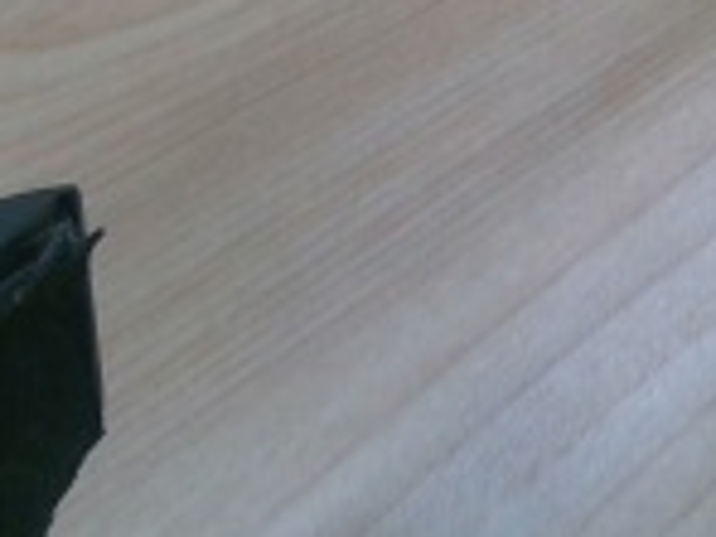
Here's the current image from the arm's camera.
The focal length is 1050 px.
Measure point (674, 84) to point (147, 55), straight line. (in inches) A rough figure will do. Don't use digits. Four inches
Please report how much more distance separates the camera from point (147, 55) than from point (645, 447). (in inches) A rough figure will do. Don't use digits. Two inches
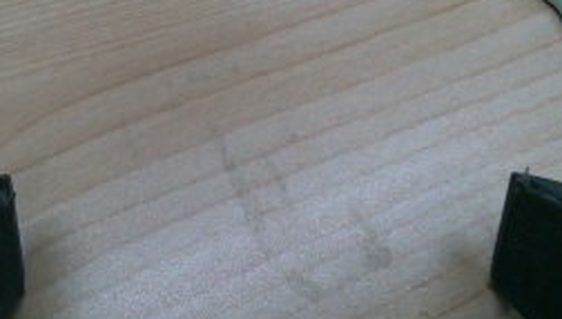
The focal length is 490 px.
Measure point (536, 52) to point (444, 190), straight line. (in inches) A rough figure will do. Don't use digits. Two inches
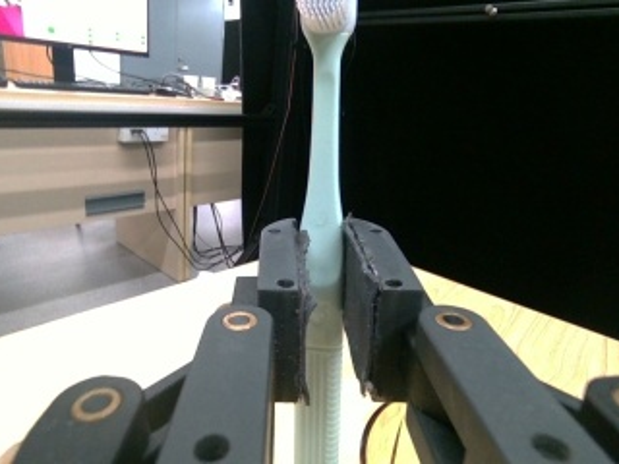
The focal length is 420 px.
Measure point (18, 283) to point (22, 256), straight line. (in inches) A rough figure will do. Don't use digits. Eleven inches
